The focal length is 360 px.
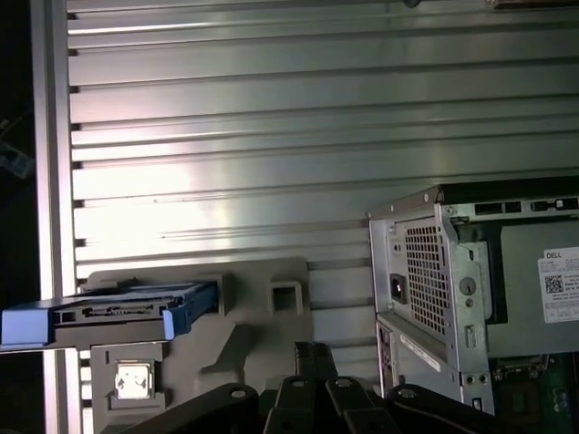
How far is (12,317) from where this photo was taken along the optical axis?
0.658 feet

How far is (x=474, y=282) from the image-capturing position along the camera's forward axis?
0.19 m

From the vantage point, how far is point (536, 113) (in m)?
0.38

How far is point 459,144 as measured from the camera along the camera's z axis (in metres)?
0.38

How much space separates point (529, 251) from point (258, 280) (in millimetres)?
231

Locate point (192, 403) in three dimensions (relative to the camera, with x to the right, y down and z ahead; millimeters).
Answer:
(-26, 50, 96)

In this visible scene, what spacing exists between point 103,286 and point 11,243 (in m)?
1.06

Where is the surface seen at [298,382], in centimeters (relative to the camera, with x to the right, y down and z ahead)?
(0.3, 5.1, 11.1)

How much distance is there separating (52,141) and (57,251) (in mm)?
112

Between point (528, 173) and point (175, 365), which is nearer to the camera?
point (175, 365)

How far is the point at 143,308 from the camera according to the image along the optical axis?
0.21 metres

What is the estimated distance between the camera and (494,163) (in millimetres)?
377

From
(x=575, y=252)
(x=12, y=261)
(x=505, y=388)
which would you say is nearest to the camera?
(x=575, y=252)

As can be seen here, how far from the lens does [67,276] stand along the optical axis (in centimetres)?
35.8

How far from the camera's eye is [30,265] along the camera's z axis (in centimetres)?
113.6

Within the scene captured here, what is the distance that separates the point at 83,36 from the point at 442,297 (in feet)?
1.38

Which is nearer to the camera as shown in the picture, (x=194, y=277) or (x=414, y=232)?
(x=414, y=232)

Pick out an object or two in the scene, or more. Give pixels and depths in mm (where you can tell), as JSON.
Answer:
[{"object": "holder", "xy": [263, 313]}, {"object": "disk", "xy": [117, 313], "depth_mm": 207}]
